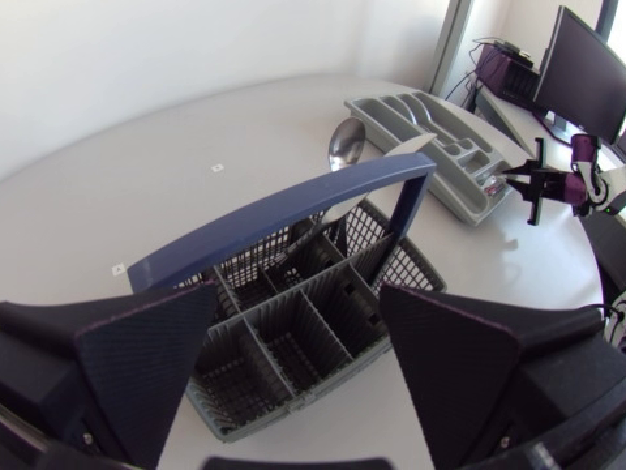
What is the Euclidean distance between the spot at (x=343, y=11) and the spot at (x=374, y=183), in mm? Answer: I'd say 809 mm.
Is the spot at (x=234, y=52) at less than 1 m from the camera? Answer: yes
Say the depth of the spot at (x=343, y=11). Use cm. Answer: It's 68.0 cm away.
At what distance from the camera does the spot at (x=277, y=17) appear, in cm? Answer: 58.7 cm or so.
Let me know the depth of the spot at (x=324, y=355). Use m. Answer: It's 0.255 m away.
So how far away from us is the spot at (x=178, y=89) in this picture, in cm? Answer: Roughly 56.8 cm.
